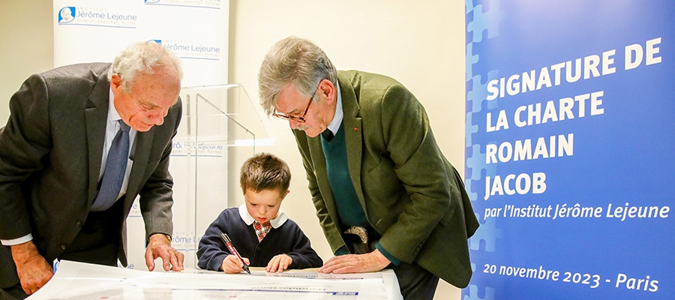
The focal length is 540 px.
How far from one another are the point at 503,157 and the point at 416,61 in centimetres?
121

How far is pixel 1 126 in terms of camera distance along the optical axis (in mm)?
3727

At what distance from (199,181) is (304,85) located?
48.1 inches

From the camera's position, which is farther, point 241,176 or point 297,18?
point 297,18

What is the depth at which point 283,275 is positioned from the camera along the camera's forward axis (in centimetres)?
141

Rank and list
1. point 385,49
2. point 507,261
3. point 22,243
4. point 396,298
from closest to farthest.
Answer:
point 396,298 < point 22,243 < point 507,261 < point 385,49

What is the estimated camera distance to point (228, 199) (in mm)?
2934

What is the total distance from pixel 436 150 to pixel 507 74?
899 millimetres

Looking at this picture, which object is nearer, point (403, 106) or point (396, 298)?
point (396, 298)

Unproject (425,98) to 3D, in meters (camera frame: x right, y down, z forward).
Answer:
(0.52, -0.30, 3.19)

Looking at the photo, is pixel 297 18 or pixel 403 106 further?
pixel 297 18

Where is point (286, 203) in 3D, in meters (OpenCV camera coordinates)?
(-0.33, 0.34, 3.46)

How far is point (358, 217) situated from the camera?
1.61 metres

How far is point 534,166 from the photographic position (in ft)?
6.70

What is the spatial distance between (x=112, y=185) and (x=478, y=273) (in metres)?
1.49

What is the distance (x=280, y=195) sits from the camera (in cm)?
228

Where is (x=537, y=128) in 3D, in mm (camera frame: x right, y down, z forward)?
(753, -81, 2041)

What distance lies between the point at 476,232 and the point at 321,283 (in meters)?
1.30

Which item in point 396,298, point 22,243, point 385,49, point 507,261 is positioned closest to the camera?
point 396,298

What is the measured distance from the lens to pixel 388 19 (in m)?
3.36

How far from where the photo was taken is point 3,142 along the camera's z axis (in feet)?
4.46

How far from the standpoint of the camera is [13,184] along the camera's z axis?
1371mm

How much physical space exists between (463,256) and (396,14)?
216 centimetres
